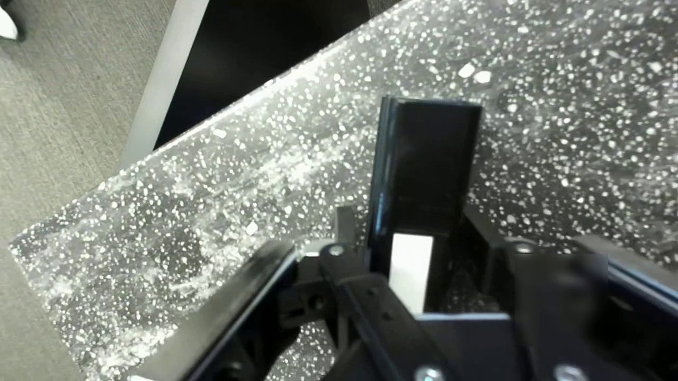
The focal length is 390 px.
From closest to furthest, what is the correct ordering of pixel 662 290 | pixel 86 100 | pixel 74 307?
pixel 662 290 → pixel 74 307 → pixel 86 100

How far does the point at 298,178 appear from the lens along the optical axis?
186mm

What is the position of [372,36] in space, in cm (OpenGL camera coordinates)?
(1.4, 6.9, -17.3)

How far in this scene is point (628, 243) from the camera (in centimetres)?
16.7

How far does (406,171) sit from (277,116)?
0.08m

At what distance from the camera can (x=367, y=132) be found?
0.18 m

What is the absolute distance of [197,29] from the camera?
23.2cm

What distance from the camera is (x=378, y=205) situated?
0.14 metres

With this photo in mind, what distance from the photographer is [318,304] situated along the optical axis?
0.389 ft

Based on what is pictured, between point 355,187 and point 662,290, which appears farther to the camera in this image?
point 355,187

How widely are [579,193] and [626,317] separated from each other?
7.6cm

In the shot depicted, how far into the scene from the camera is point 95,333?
0.720ft

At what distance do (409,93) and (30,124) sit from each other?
1639 millimetres

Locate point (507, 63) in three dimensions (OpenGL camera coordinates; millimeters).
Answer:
(72, 55, -168)

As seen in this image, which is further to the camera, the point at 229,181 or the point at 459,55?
the point at 229,181

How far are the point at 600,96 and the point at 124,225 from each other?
236 mm

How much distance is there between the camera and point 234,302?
0.331 ft

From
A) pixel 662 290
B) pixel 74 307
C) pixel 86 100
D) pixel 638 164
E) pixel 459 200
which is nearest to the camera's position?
pixel 662 290

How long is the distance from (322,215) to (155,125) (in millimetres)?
132

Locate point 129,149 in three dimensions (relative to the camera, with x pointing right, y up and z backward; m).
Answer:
(-0.135, 0.027, -0.249)

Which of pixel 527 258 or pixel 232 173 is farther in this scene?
pixel 232 173

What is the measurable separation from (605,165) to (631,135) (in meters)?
0.02

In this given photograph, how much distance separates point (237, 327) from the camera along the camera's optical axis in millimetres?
92
